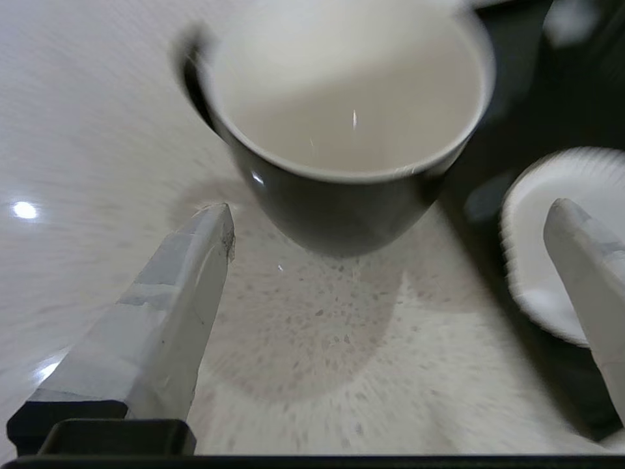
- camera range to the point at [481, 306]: 8.1 inches
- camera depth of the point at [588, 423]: 6.8 inches
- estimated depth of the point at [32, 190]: 9.8 inches
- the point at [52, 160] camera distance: 10.2 inches
